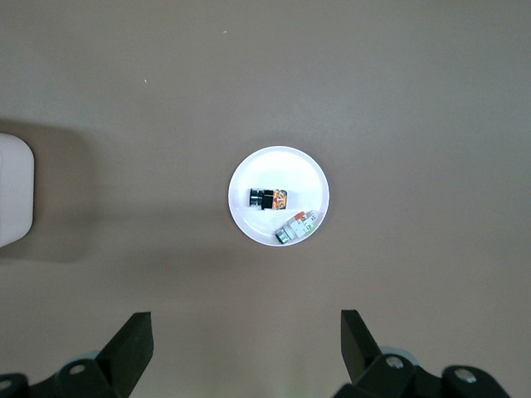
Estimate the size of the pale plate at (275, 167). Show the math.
Actual span ≈ 18.5 cm
Edge pixels: (228, 196), (328, 196)
Apparent span = 328 - 228 = 100 px
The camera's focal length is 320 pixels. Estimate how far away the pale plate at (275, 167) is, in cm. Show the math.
Depth = focal length · actual span / apparent span = 320 · 18.5 / 100 = 59.2 cm
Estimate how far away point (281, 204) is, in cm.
58.4
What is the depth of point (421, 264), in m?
0.626
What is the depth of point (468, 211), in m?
0.614
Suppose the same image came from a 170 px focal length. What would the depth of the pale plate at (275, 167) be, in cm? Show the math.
Depth = focal length · actual span / apparent span = 170 · 18.5 / 100 = 31.4 cm
